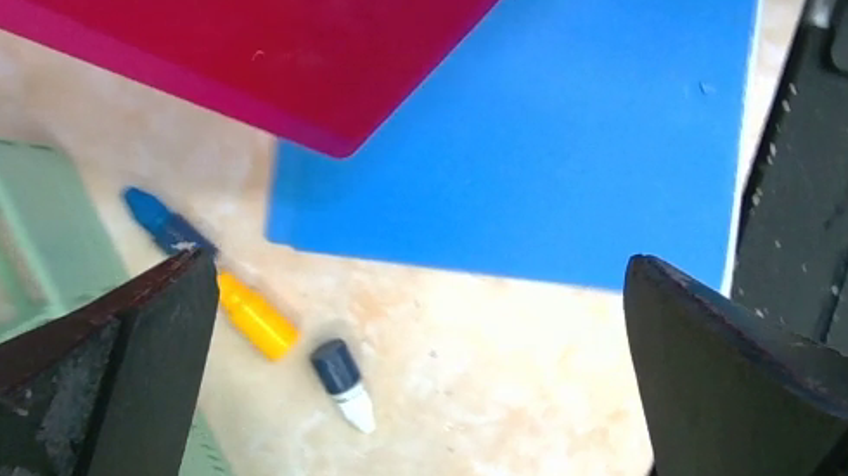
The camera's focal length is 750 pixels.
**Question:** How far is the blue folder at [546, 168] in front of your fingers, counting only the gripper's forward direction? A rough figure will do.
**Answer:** 18 centimetres

